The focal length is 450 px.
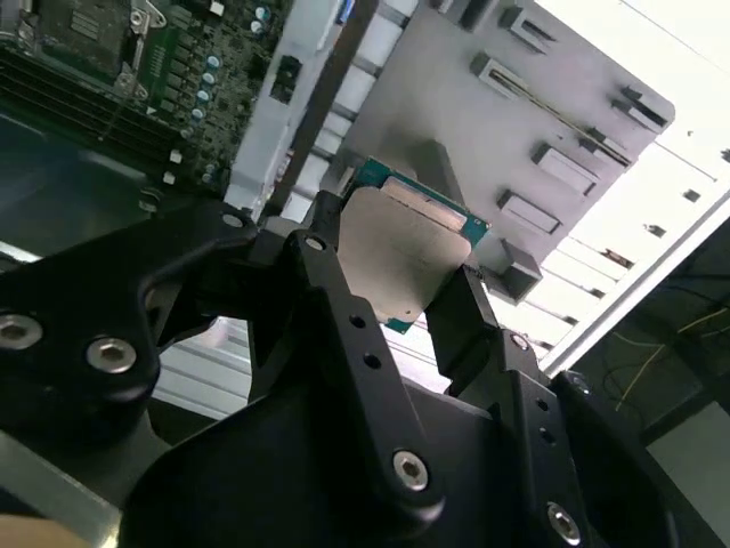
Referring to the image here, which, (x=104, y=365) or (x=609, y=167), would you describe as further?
(x=609, y=167)

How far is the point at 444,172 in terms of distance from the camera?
31.1 cm

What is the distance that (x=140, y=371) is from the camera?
62 mm

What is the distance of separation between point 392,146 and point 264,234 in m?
0.278

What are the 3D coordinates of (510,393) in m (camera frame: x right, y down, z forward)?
(0.032, 0.027, 0.097)

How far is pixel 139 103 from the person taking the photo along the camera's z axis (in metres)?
0.348

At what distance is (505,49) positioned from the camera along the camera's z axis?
33.3 centimetres

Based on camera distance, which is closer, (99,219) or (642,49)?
(99,219)

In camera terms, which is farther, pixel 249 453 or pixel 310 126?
pixel 310 126

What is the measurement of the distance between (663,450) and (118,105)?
2.116m

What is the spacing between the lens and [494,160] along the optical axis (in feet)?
1.242

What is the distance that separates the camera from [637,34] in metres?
0.330

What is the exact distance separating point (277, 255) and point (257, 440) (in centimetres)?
5.5

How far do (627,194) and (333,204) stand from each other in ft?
1.171

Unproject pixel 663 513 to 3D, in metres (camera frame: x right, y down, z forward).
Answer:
(0.056, 0.045, 0.084)

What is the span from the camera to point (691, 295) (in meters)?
1.395

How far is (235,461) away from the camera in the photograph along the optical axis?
0.062 m

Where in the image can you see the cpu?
(405, 254)
